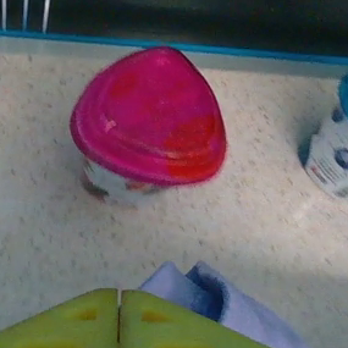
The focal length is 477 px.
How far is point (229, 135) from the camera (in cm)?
42.5
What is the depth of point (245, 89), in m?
0.452
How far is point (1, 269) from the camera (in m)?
0.335
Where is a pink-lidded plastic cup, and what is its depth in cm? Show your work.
Position in the image: (146, 120)
Opposite edges: (76, 144), (217, 103)
Apparent span = sqrt((217 - 76)**2 + (144 - 103)**2) = 147 px
Actual span ~ 9.4 cm
Depth = focal length * actual span / apparent span = 477 * 9.4 / 147 = 30.5 cm
